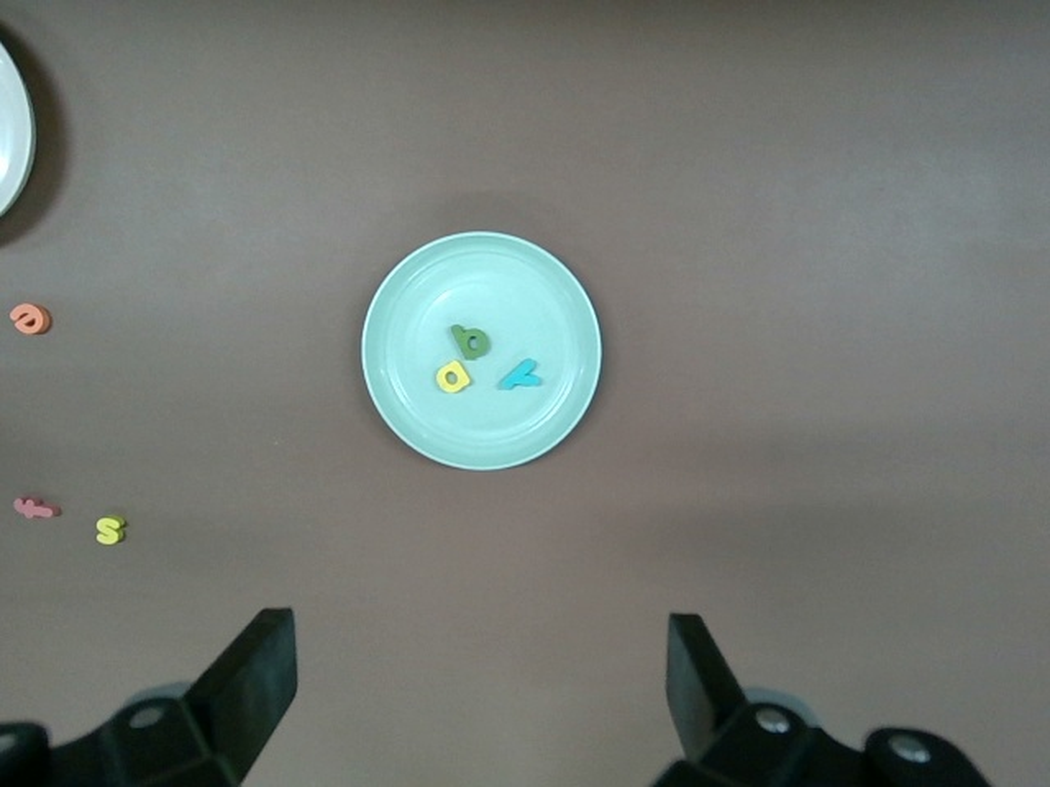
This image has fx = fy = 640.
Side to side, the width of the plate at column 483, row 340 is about 19.9 cm.
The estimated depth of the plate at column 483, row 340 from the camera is 54.4 cm.
